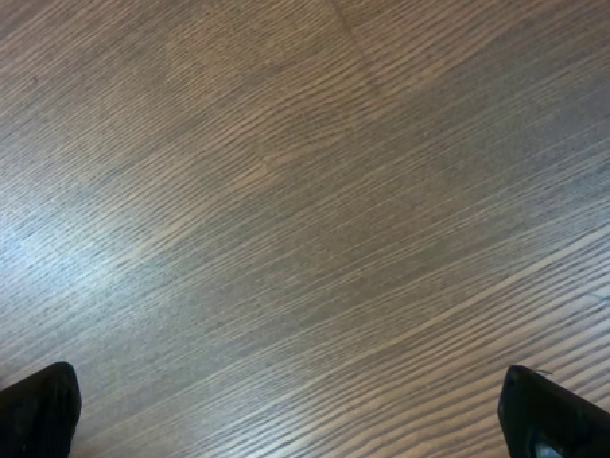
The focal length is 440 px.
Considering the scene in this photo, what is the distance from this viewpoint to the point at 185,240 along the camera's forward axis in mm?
261

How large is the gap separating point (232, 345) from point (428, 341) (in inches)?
4.74

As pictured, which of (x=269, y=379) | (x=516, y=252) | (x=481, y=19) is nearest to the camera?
(x=481, y=19)

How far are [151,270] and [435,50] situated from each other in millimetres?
207

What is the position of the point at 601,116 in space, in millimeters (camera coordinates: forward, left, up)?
(239, -160, 61)

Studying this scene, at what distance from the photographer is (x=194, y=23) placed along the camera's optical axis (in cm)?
23.9

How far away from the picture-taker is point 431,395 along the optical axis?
0.27 meters

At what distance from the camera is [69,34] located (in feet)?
0.80

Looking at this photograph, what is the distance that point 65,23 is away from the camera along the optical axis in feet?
0.79

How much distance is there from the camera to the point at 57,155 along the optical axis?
0.839 feet

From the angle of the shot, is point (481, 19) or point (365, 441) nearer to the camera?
point (481, 19)

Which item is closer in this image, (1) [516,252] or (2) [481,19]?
(2) [481,19]

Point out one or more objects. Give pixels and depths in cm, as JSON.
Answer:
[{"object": "table", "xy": [294, 186], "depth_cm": 25.3}]

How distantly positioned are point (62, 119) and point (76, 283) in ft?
0.33

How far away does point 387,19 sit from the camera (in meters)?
0.23

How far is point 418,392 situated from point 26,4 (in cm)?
32.6

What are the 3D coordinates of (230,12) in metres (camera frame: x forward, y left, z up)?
(0.238, 0.041, 0.119)

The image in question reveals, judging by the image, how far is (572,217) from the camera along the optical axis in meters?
0.25
